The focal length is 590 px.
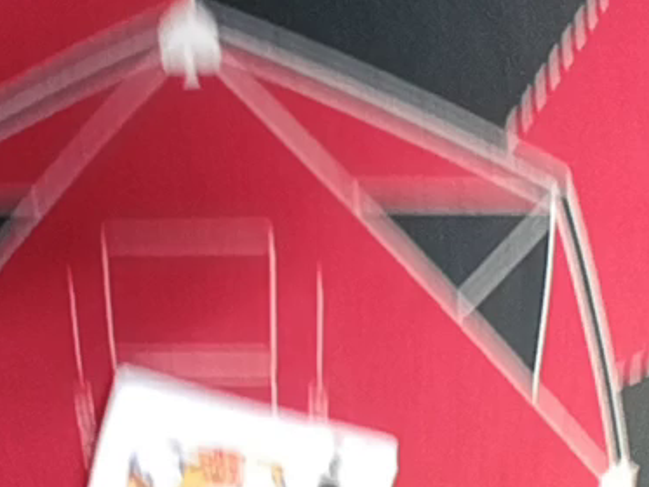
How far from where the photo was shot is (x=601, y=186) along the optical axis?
159 mm

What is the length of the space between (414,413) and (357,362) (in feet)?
0.081

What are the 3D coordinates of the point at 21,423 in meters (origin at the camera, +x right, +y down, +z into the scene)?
(-0.090, 0.055, 0.153)

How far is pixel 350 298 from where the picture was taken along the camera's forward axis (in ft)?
0.515

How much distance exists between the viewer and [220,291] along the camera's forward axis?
6.01 inches

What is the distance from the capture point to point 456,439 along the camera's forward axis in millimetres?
169

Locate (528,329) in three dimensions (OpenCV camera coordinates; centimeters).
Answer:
(6.0, 2.5, 16.5)

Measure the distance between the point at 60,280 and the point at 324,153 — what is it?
79mm

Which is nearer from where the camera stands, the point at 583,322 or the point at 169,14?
the point at 169,14

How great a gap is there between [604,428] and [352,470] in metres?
0.087

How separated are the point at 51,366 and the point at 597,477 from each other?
0.596 feet

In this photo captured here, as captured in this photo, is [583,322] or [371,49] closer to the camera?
[371,49]

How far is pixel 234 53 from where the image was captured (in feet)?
0.465

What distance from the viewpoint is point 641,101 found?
0.156 metres

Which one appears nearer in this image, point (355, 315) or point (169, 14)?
point (169, 14)

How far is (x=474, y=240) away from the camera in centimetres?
15.8

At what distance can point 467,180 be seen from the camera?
155mm

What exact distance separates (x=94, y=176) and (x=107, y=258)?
0.022 m

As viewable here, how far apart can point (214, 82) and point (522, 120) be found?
8.4 centimetres

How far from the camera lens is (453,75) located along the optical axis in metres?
0.149

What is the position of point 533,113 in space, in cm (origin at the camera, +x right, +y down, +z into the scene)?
(5.8, -3.6, 15.3)
